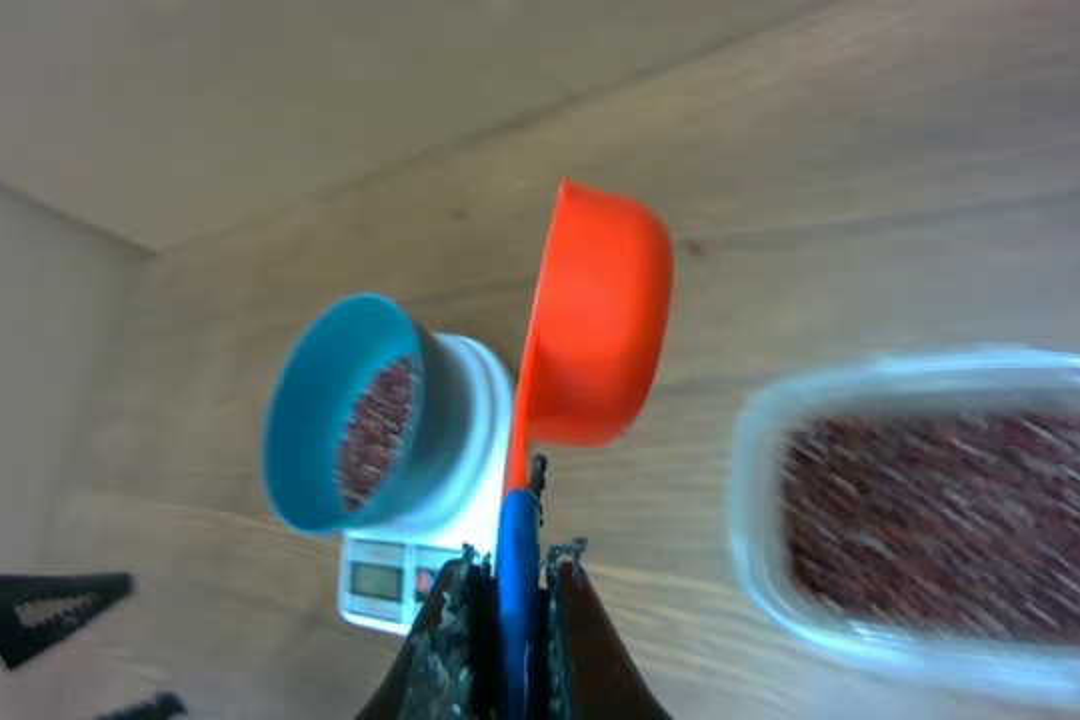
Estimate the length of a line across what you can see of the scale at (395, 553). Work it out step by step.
Physical size ≈ 21.6 cm
Edges: (379, 628), (500, 360)
Apparent size = √((500 − 379)² + (628 − 360)²) = 294 px
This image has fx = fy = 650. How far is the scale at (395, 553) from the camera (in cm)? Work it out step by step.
Distance = focal length × physical size ÷ apparent size = 650 × 21.6 ÷ 294 = 47.8 cm
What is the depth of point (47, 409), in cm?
96.9
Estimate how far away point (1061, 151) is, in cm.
32.4
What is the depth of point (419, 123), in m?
0.611
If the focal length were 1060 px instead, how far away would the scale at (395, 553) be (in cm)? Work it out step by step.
Distance = focal length × physical size ÷ apparent size = 1060 × 21.6 ÷ 294 = 77.9 cm
